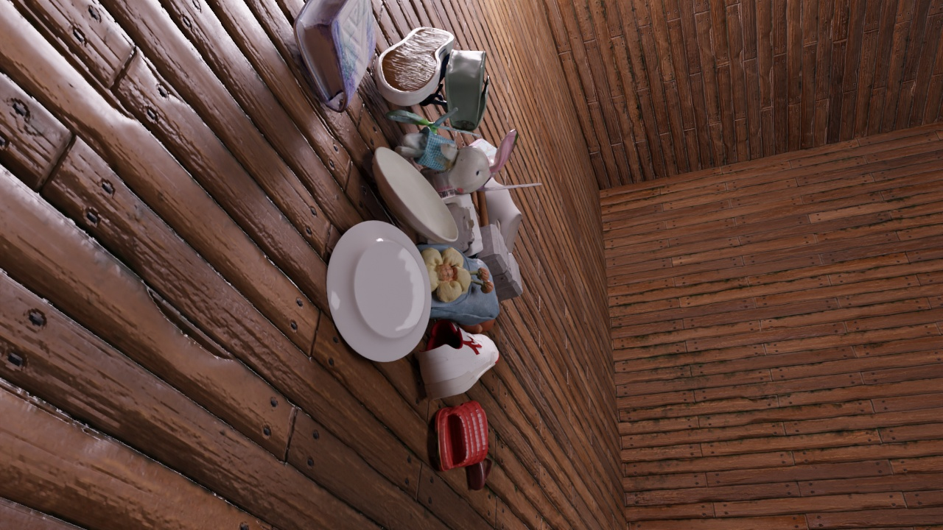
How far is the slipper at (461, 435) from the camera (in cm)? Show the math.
Opposite edges: (464, 402), (464, 467)
True span across the view ≈ 10.9 cm
Span in the image = 467 - 402 = 65 px
Focal length ≈ 680 px
Depth = focal length × true span / span in the image = 680 × 10.9 / 65 = 114.0 cm
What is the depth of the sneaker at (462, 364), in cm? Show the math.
Opposite edges: (417, 358), (499, 358)
True span across the view ≈ 13.6 cm
Span in the image = 499 - 417 = 82 px
Depth = focal length × true span / span in the image = 680 × 13.6 / 82 = 112.8 cm
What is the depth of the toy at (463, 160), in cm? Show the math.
Opposite edges: (395, 148), (512, 151)
True span across the view ≈ 19.4 cm
Span in the image = √((512 - 395)² + (151 - 148)²) = 117 px
Depth = focal length × true span / span in the image = 680 × 19.4 / 117 = 112.8 cm
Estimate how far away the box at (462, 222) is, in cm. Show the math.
Opposite edges: (460, 194), (469, 257)
True span across the view ≈ 10.5 cm
Span in the image = √((469 - 460)² + (257 - 194)²) = 64 px
Depth = focal length × true span / span in the image = 680 × 10.5 / 64 = 111.6 cm
